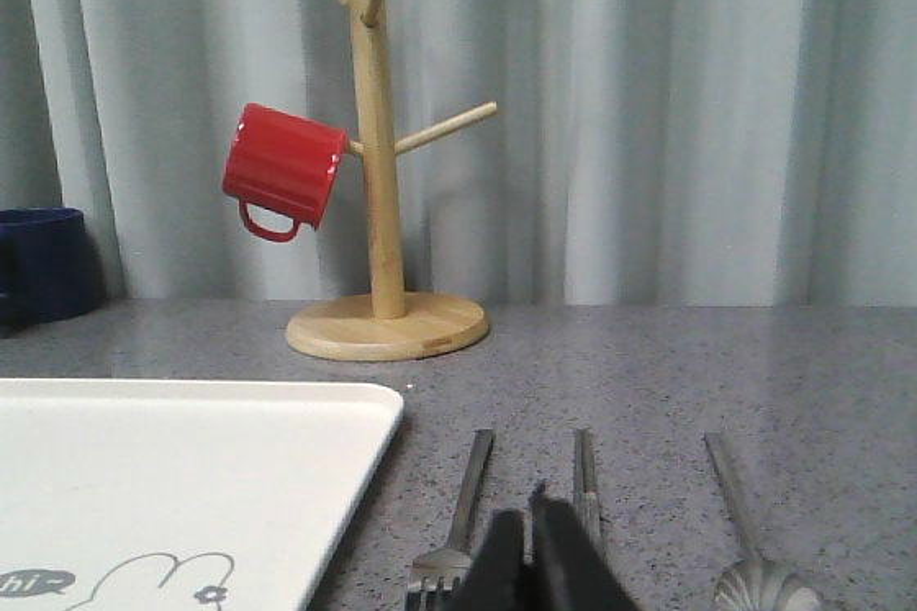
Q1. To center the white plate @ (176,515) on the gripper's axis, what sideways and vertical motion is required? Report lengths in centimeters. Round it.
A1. 15 cm left; 12 cm down.

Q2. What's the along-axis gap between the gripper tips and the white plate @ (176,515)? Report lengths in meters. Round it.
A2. Approximately 0.21 m.

